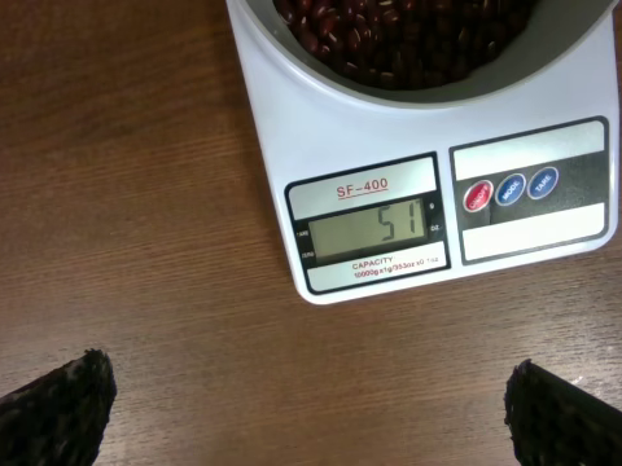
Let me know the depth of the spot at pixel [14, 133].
Looks like 210 mm.

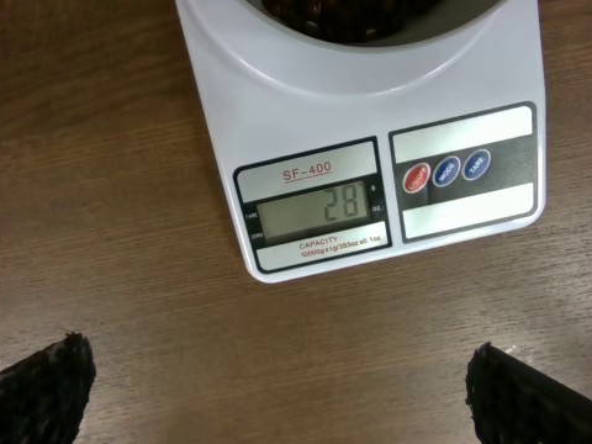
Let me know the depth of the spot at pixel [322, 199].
Looks like 192 mm.

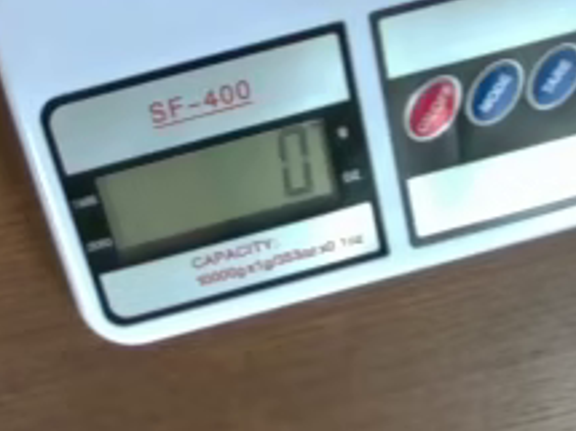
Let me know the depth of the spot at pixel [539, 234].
Looks like 212 mm.

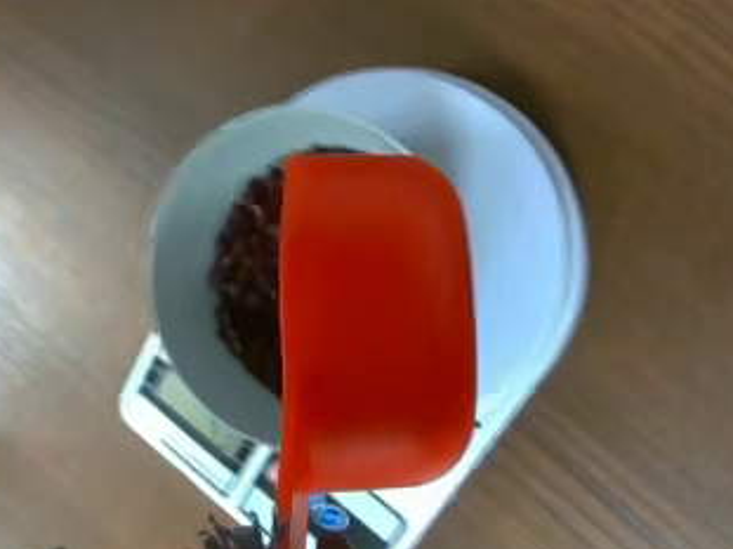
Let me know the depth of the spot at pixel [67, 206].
Looks like 398 mm.

